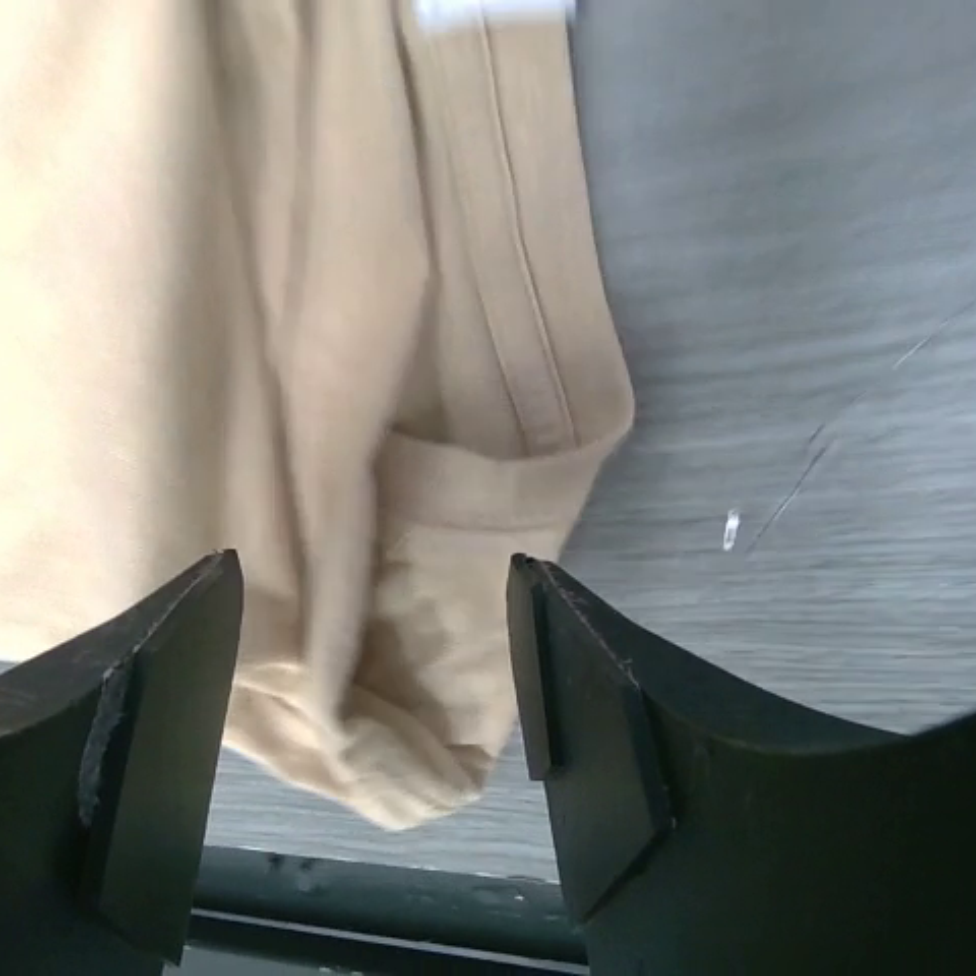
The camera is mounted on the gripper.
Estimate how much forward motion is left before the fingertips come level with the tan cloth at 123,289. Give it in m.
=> 0.056 m.
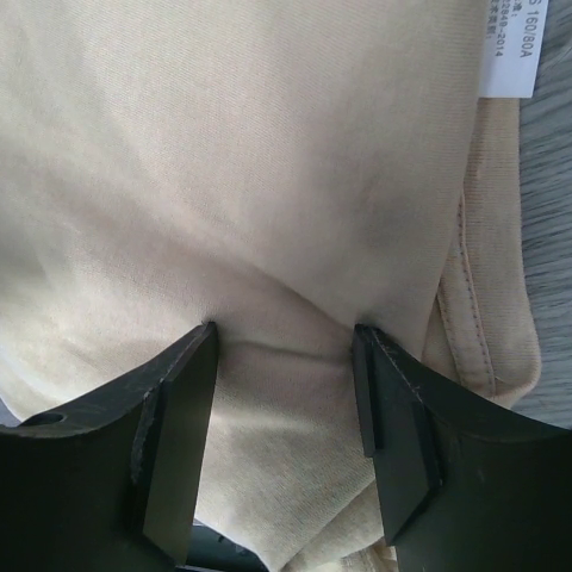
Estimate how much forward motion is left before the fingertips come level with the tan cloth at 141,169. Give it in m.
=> 0.042 m.
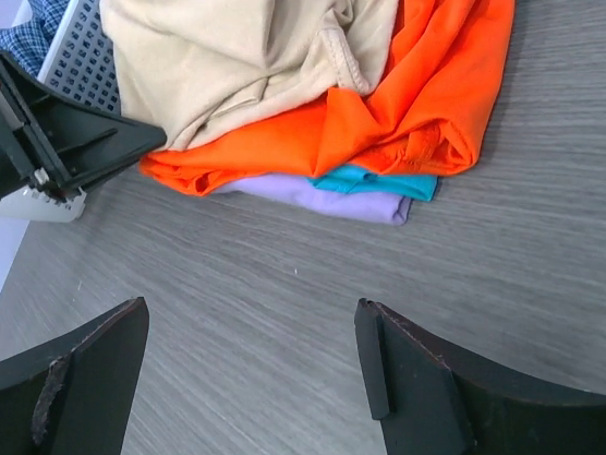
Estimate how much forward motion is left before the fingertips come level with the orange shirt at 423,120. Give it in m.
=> 0.089 m.
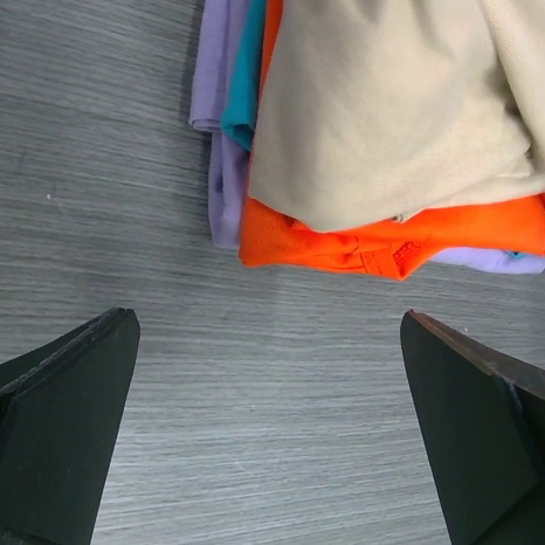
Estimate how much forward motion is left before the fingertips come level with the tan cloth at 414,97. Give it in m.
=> 0.065 m.
